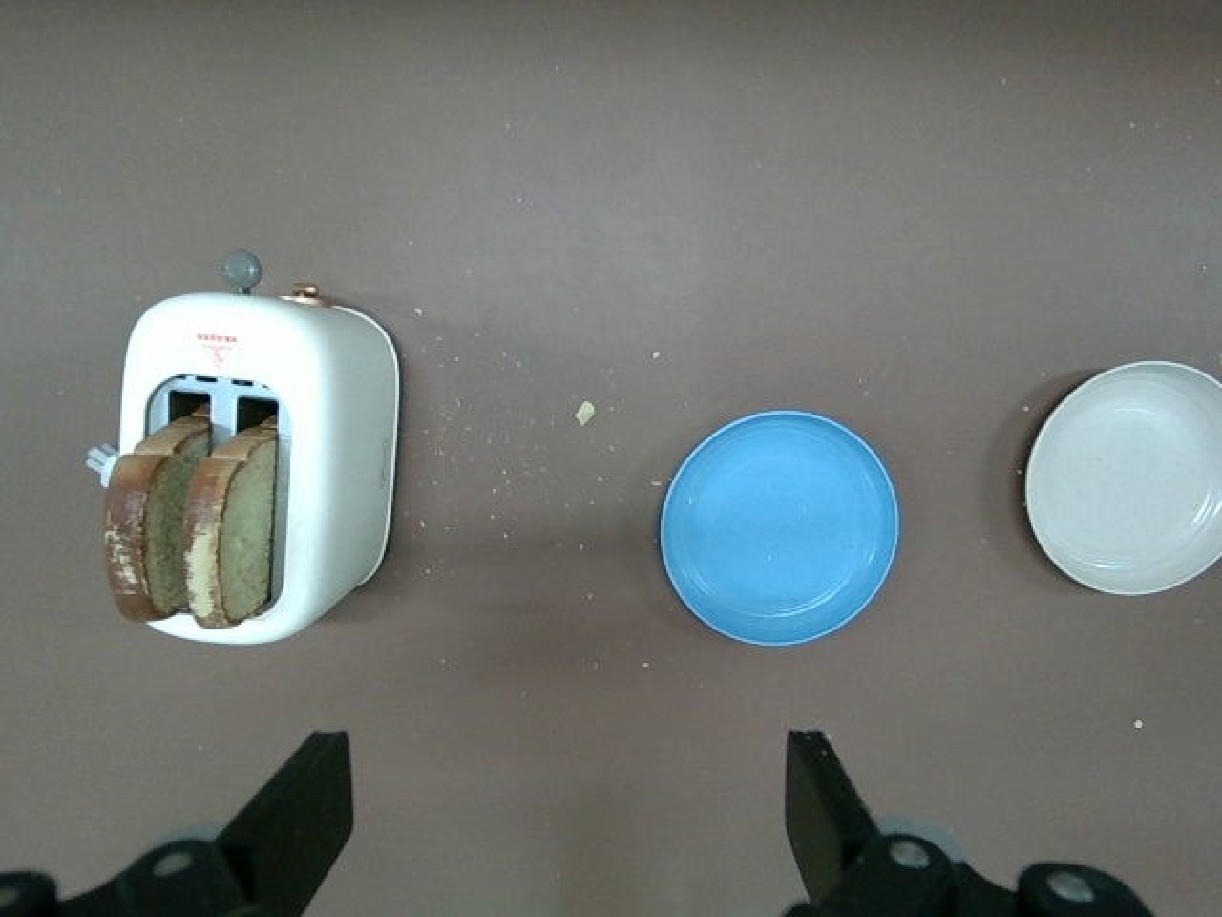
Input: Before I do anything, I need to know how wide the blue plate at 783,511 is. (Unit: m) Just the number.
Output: 0.20
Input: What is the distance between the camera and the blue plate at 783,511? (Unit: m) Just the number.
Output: 0.63
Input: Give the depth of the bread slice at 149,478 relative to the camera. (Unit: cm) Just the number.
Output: 39
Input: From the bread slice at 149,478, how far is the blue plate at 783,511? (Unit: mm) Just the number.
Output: 456
